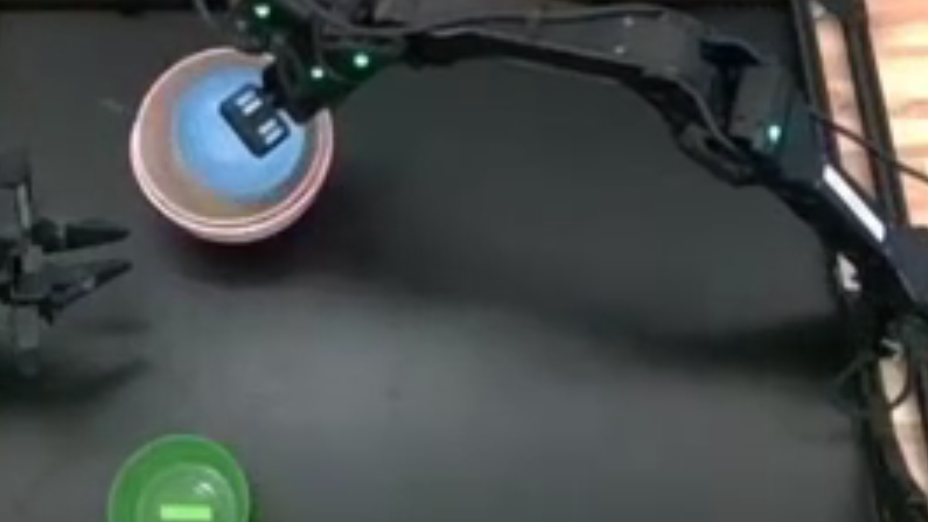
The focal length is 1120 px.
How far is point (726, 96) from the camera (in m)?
0.79
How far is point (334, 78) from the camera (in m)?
0.90
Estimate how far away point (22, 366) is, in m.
0.85
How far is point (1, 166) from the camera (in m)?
0.92
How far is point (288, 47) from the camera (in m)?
0.92
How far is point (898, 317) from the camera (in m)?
0.91
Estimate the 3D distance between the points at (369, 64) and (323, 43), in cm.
4.9
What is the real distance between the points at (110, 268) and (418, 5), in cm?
33.9
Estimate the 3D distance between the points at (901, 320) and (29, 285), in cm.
70.5
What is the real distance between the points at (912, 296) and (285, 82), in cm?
53.7
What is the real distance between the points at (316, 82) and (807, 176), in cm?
38.6
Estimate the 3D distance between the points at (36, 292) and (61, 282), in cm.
2.2
